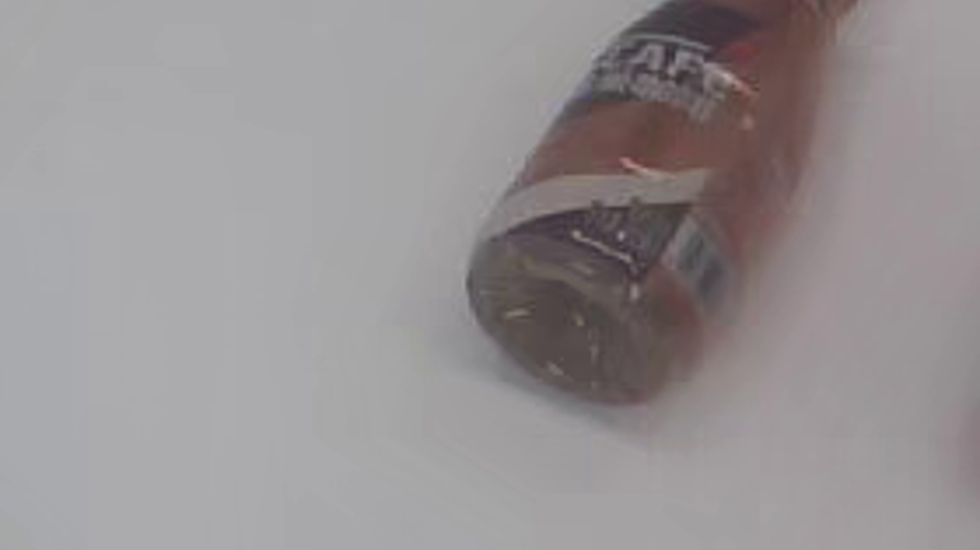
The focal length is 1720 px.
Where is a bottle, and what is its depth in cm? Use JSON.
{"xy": [617, 257], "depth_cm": 36.7}
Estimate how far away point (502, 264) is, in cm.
38.1
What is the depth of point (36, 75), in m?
0.484
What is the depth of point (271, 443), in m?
0.410
